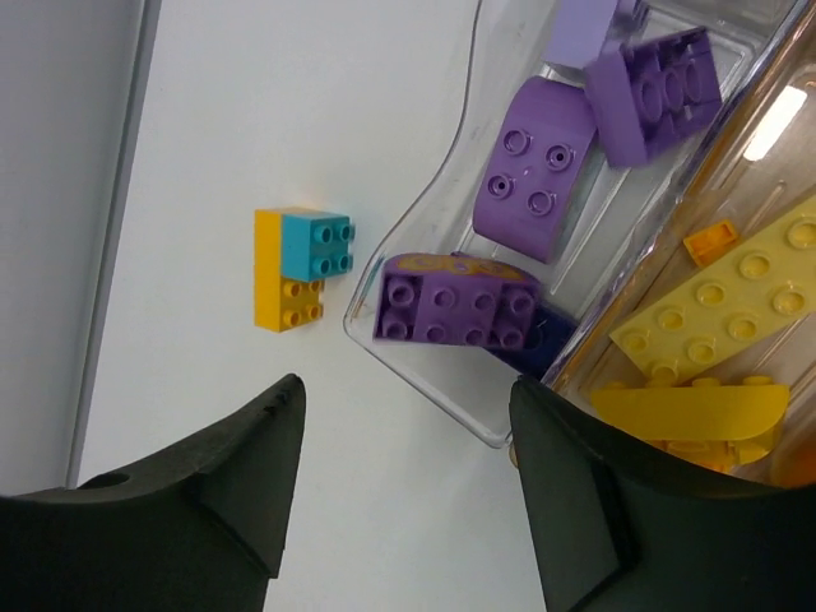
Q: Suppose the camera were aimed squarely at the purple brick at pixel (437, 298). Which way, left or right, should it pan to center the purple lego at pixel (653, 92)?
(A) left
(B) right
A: (B)
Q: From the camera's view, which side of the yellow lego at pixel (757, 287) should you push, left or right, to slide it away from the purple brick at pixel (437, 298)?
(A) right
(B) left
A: (B)
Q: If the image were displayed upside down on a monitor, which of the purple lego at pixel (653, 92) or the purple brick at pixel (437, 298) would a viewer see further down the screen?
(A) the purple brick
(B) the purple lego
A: (B)
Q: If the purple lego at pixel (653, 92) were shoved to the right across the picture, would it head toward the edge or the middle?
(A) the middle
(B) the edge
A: (B)
